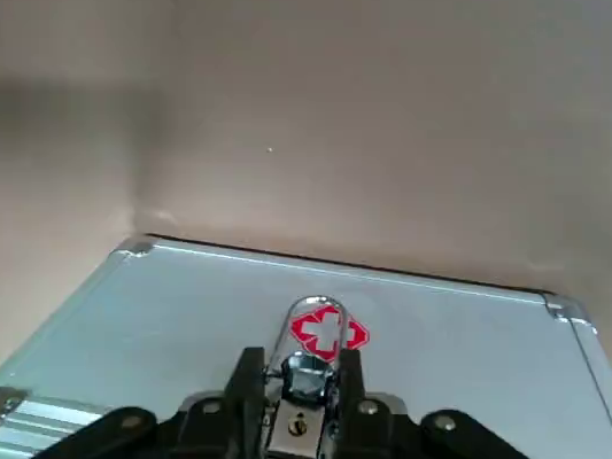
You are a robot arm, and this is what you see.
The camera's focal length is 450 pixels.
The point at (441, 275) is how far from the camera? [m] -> about 0.231 m
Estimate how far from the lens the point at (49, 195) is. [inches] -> about 10.2 in
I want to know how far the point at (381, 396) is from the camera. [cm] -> about 16.1 cm
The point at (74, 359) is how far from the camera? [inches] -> about 7.0 in
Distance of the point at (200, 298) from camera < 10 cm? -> no
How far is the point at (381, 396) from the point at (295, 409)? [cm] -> about 3.4 cm
